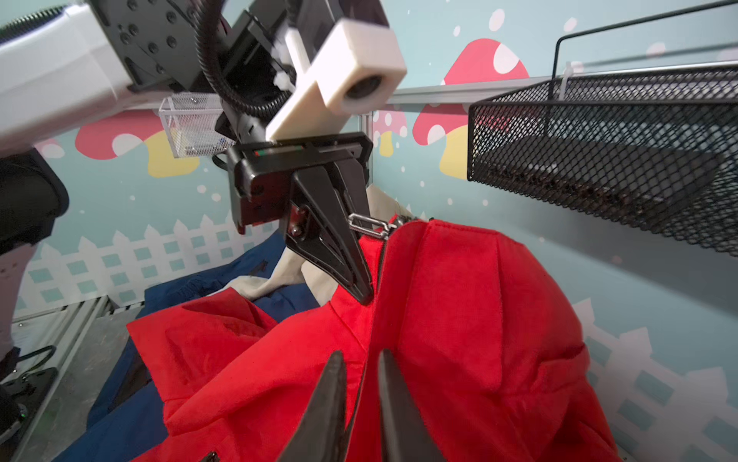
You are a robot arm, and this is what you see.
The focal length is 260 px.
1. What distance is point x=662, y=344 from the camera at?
The camera is 32.3 cm from point x=662, y=344.
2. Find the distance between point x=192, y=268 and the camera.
About 71.2 cm.
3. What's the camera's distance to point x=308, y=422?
Roughly 6.4 cm.
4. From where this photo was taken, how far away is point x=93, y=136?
53.3 cm or so.
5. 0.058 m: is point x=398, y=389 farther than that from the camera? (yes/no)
yes
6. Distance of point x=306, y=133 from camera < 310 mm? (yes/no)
yes
